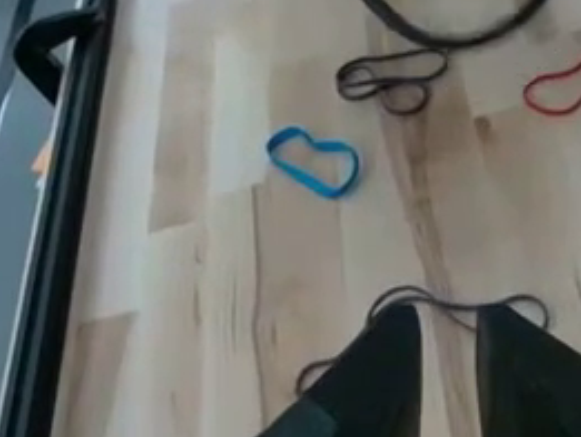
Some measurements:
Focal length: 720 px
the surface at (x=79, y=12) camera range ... 59 centimetres
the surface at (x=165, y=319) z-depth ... 44 centimetres
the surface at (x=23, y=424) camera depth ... 42 centimetres
